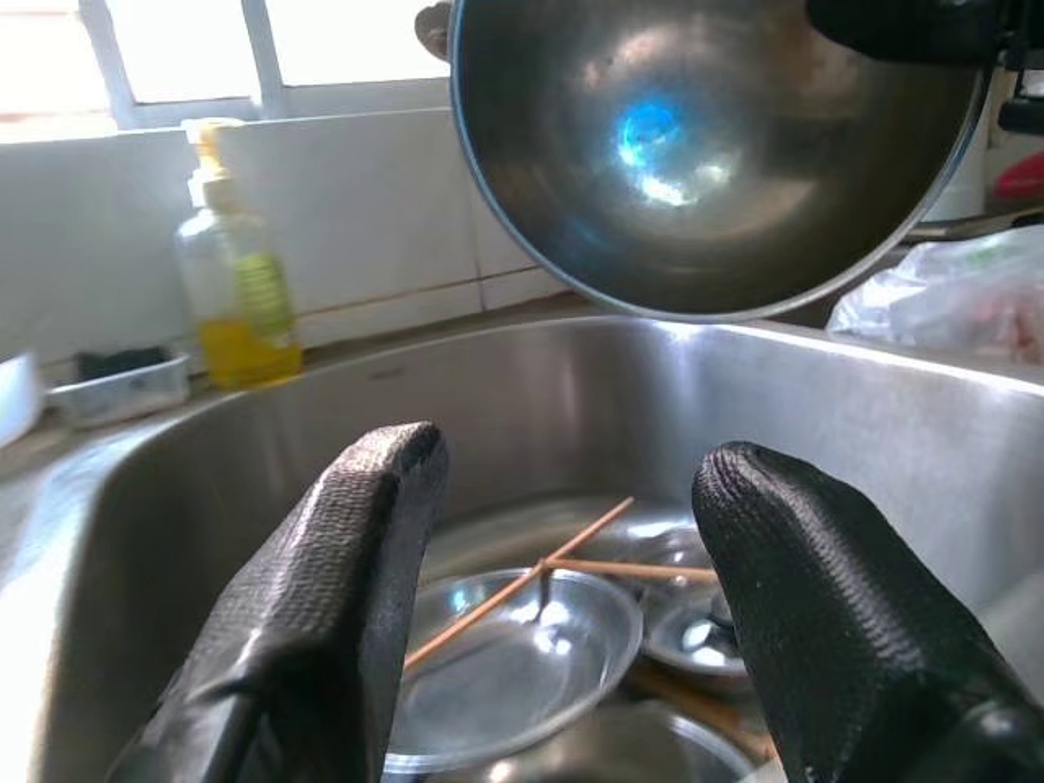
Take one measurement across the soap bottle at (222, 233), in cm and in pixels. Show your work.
Physical size ≈ 19.0 cm
Opposite edges: (194, 120), (260, 385)
Size in pixels = √((260 − 194)² + (385 − 120)²) = 273 px
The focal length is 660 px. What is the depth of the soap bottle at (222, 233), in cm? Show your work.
Depth = focal length × physical size / size in pixels = 660 × 19.0 / 273 = 45.9 cm
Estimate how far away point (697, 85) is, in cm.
22.2
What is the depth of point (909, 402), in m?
0.40
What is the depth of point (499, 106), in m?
0.22
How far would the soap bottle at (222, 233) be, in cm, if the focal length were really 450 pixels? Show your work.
Depth = focal length × physical size / size in pixels = 450 × 19.0 / 273 = 31.3 cm
